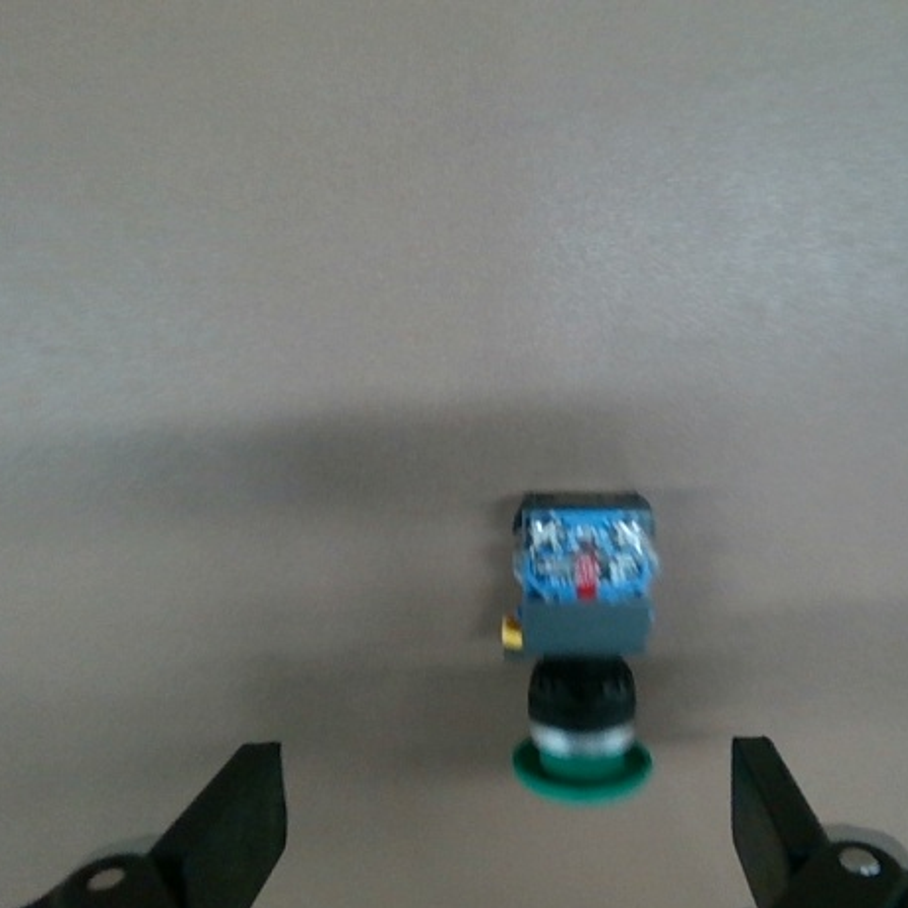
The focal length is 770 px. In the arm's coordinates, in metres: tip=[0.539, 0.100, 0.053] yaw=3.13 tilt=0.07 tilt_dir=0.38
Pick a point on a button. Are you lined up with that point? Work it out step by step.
Button: at (585, 633)
Where the gripper would land: (522, 692)
Gap right in the image ≈ 0.016 m
Gap up in the image ≈ 0.017 m
Image right, in the arm's axes = (cos(yaw), sin(yaw)) = (cos(3.13), sin(3.13)) = (-1.000, 0.012)
Image up, in the arm's axes = (-sin(yaw), cos(yaw)) = (-0.012, -1.000)
Move = gap right · image right + gap up · image up = 0.016 · (-1.000, 0.012) + 0.017 · (-0.012, -1.000) = (-0.016, -0.017) m
Goal = tip + move = (0.539, 0.100) + (-0.016, -0.017) = (0.523, 0.083) m
Distance to move = √((-0.016)² + (-0.017)²) = 0.023 m
Lined up (within 0.02 m)? 0.023 ≥ 0.02, so no
